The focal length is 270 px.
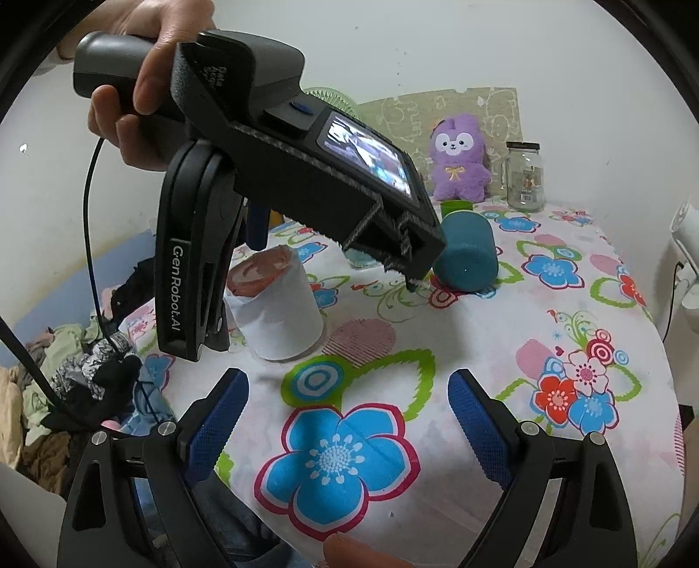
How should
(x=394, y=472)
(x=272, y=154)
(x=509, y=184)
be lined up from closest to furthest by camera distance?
1. (x=272, y=154)
2. (x=394, y=472)
3. (x=509, y=184)

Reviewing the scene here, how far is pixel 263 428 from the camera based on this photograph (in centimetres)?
15.6

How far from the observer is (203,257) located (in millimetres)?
81

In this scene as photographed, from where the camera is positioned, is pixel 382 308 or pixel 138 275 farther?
pixel 138 275

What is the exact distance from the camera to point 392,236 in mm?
91

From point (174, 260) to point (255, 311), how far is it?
108 mm

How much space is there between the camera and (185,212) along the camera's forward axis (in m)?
0.07

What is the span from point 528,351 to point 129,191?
5.257ft

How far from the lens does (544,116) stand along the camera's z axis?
382mm

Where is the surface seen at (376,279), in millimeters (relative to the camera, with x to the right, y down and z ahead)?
(32, -21, 300)

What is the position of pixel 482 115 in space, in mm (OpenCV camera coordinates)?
(323, -438, 475)

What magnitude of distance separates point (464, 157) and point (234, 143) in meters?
0.57

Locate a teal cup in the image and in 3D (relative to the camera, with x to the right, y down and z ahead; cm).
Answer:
(467, 258), at (10.7, -3.6, 22.1)

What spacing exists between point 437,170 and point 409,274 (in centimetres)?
55.3

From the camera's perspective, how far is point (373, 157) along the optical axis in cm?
9.7

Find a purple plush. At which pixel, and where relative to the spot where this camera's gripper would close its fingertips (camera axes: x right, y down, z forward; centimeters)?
(457,157), offset (23.8, -34.3, 36.5)

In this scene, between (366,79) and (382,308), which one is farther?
(366,79)

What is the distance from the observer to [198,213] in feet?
0.23

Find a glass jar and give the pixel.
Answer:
(524, 174)

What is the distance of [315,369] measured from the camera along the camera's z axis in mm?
198
